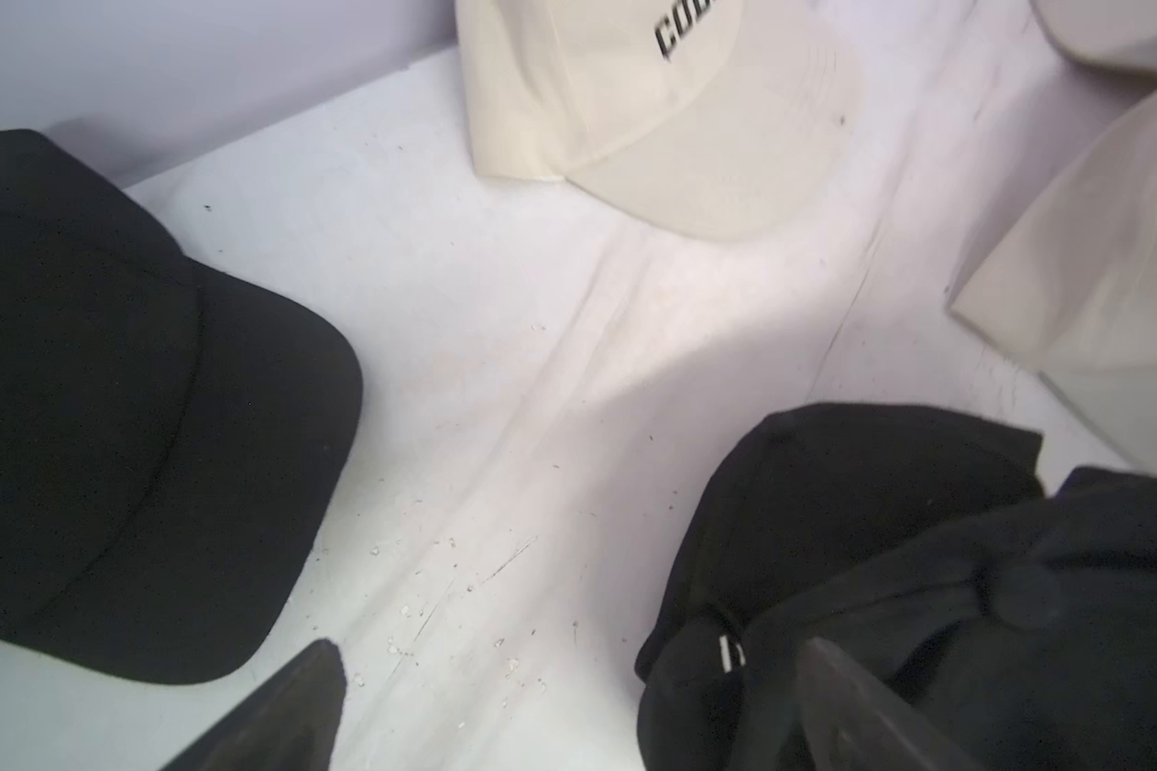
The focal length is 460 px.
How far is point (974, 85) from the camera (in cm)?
28.7
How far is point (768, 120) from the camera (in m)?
0.253
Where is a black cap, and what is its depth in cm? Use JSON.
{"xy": [145, 401], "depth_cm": 20.0}
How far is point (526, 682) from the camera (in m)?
0.211
